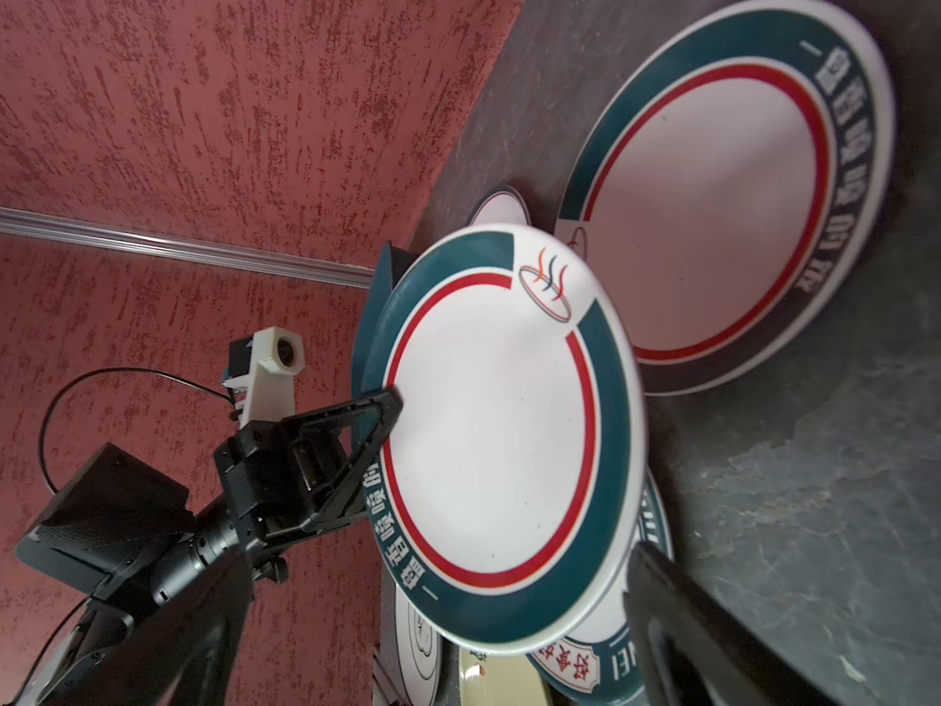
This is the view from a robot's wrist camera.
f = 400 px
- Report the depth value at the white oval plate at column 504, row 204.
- 39.3 cm
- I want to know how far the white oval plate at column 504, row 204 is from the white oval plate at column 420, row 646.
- 51.6 cm
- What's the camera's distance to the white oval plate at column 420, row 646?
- 51.1 cm
